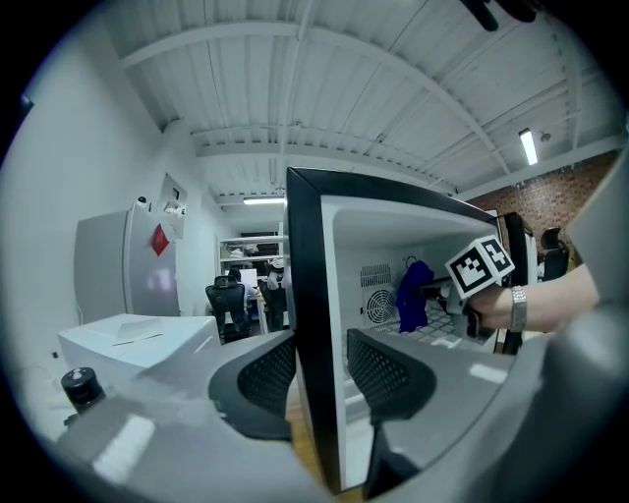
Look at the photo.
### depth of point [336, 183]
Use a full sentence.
The camera is separated from point [336, 183] by 0.098 m.

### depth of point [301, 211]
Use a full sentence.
The camera is separated from point [301, 211] by 0.091 m.

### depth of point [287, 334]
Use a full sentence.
The camera is separated from point [287, 334] by 0.090 m.

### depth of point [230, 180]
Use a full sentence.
The camera is separated from point [230, 180] by 2.482 m.

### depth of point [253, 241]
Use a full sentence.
The camera is separated from point [253, 241] by 3.236 m.

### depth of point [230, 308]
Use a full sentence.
The camera is separated from point [230, 308] by 1.759 m.

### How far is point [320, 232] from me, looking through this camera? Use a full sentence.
Measured from the camera, point [320, 232] is 0.094 m away.

